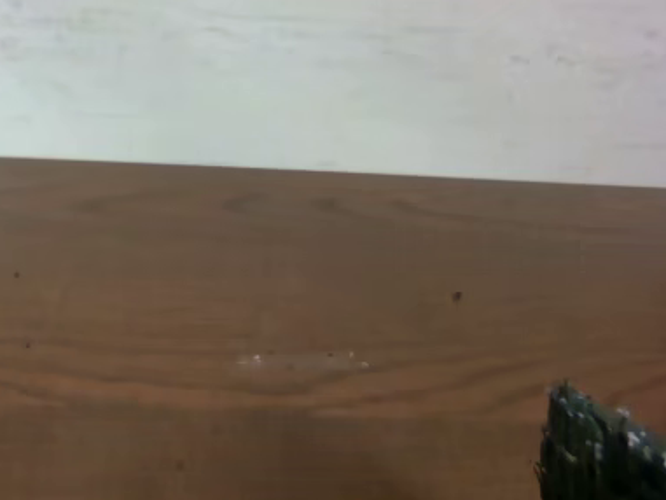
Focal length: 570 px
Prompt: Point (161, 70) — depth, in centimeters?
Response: Approximately 53.5 cm

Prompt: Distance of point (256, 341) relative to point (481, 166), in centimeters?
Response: Approximately 36.7 cm

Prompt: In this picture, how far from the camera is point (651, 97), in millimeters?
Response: Approximately 621 mm

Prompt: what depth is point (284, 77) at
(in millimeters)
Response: Approximately 555 mm

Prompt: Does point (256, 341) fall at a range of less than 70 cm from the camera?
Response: Yes

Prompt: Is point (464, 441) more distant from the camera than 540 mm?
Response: No

